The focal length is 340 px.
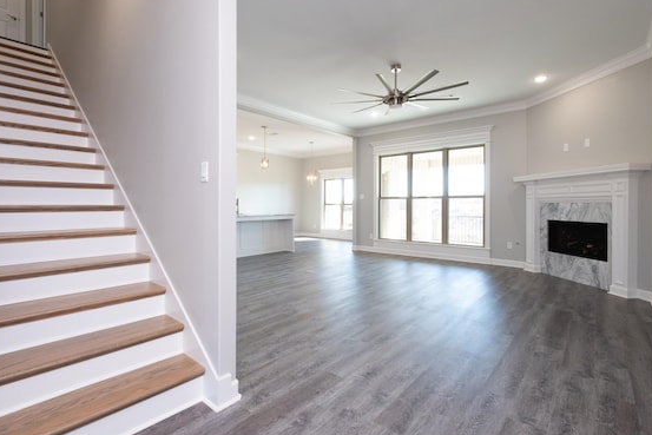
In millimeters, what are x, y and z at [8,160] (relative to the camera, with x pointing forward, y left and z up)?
(2377, 2386, 426)

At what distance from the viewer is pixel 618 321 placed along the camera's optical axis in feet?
11.5

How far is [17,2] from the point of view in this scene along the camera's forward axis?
5.02 meters

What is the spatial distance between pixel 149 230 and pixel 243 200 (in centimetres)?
817

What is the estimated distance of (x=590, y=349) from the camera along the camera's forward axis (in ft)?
9.18

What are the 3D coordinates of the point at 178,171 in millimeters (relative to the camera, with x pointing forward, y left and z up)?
(2081, 942, 294)

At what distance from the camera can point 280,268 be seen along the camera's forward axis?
19.1ft

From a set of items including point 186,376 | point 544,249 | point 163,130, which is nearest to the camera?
point 186,376

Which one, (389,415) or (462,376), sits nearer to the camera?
(389,415)

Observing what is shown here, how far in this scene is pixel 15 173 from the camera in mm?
2439

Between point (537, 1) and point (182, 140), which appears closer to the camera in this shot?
point (182, 140)

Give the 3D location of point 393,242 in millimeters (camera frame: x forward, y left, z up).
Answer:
(7851, -1520, -558)

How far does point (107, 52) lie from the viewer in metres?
2.95

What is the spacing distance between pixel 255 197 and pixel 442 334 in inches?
341

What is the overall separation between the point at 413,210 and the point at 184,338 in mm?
6293

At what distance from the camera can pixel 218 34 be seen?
5.78 feet

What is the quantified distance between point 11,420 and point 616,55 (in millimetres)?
6415

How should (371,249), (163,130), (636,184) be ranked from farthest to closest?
(371,249), (636,184), (163,130)

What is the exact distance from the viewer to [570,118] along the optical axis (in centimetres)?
528

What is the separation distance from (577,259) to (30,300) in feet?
20.6

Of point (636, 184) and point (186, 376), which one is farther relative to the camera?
point (636, 184)

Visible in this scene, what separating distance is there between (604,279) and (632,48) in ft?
9.48

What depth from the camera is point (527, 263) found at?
5906 millimetres
